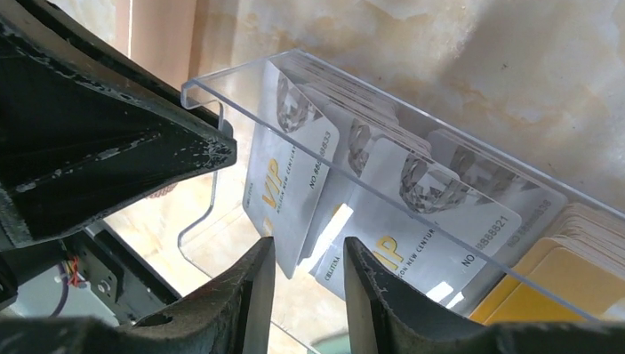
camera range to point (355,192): 14.7cm
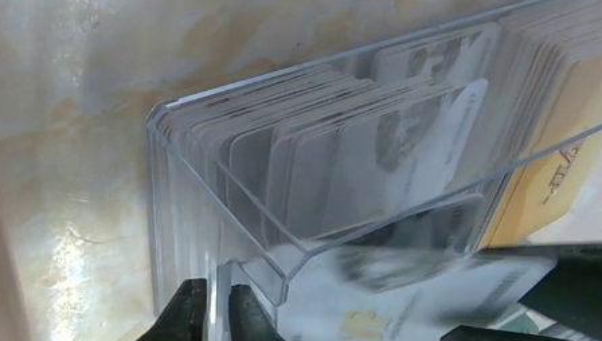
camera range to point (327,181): 15.6cm
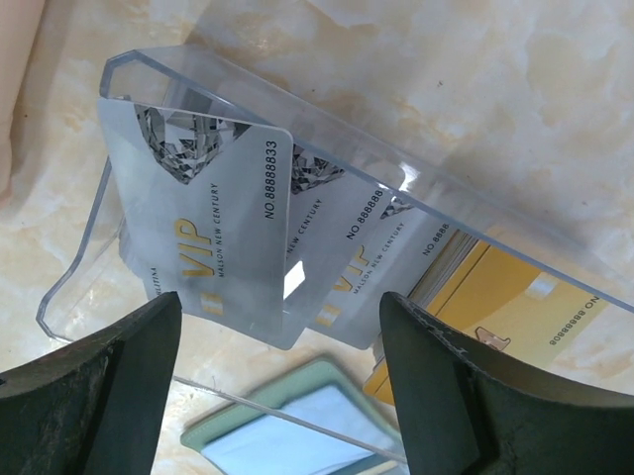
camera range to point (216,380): 22.6cm
